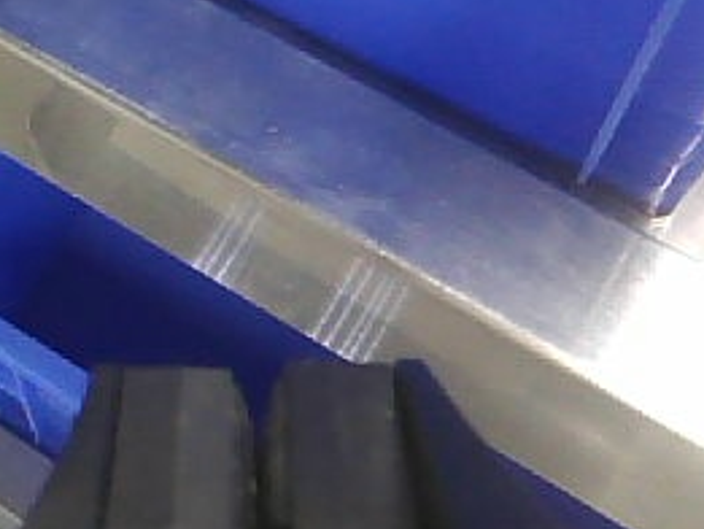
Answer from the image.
Of pixel column 120, row 327 and pixel column 314, row 492, the camera is closer to pixel column 314, row 492.
In the real scene, pixel column 538, row 209 and pixel column 120, row 327 are separated by 0.557 m, point to point.
The distance from the camera to pixel column 446, row 217 is 0.292 m.
Pixel column 103, row 58 lies at roughly 0.298 m from the camera.
